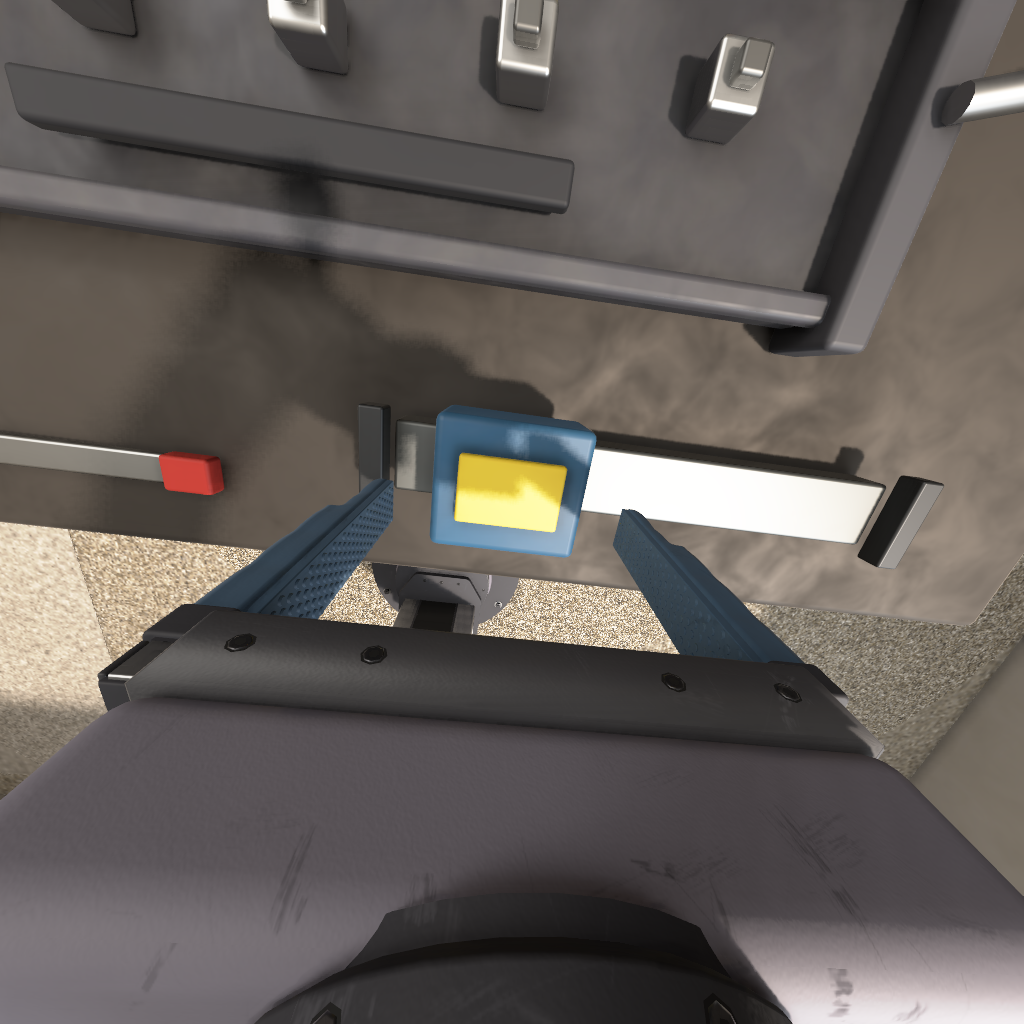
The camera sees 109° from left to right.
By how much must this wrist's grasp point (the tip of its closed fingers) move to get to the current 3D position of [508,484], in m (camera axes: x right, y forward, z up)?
(0.001, -0.006, 0.017)

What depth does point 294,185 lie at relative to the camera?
0.650 ft

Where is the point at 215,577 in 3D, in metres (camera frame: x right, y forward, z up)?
(-1.002, 1.225, -0.221)

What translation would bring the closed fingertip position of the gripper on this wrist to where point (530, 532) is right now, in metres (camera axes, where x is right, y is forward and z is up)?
(0.014, 0.011, -0.011)

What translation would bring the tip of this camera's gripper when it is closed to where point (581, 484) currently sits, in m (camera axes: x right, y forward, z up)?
(0.043, 0.001, 0.017)

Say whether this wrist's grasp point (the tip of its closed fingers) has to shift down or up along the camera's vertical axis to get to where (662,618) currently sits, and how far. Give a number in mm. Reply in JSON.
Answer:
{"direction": "down", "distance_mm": 42}

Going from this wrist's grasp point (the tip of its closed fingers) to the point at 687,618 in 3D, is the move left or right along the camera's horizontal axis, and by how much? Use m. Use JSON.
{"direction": "right", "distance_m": 0.066}

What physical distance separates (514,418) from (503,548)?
78mm

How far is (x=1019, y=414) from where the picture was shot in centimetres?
28.1

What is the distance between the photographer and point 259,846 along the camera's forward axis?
4.0cm

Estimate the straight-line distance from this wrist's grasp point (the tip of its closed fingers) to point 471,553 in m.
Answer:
0.117

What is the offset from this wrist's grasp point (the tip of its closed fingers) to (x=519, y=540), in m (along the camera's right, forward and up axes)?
(0.007, 0.013, -0.016)

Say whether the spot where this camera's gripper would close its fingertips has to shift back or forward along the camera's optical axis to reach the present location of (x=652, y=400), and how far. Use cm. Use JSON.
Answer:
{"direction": "forward", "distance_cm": 6.4}

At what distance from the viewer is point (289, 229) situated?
193mm

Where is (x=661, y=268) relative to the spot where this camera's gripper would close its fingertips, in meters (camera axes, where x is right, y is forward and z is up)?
(0.092, 0.007, 0.146)

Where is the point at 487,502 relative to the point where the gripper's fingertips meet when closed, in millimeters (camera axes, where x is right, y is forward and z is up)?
(-11, -3, 7)

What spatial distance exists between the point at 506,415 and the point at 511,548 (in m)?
0.081

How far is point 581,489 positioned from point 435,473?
8.4 centimetres

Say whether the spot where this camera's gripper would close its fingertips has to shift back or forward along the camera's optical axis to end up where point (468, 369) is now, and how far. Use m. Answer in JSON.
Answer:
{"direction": "forward", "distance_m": 0.053}

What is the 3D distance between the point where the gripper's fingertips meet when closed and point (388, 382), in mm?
141
